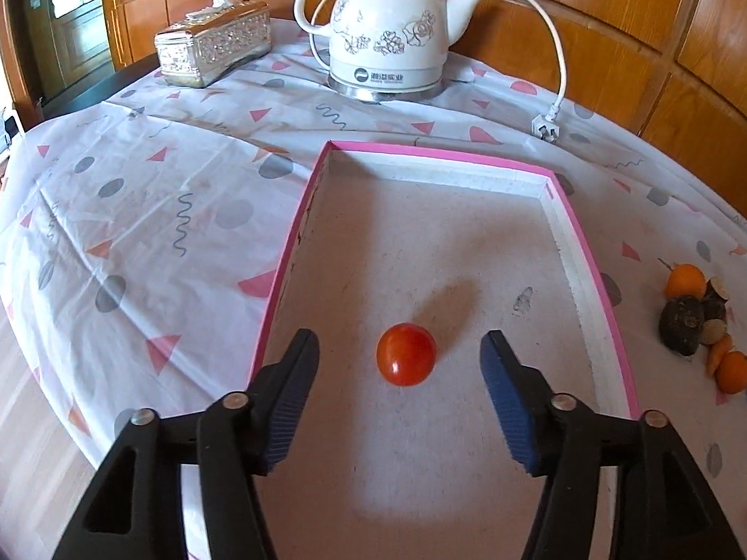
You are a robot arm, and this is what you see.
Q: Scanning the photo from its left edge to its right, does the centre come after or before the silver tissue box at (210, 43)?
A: after
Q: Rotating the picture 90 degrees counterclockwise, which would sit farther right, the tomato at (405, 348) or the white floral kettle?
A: the tomato
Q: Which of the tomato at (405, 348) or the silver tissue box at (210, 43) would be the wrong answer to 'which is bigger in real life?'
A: the tomato
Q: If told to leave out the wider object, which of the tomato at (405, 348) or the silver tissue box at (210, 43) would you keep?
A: the tomato
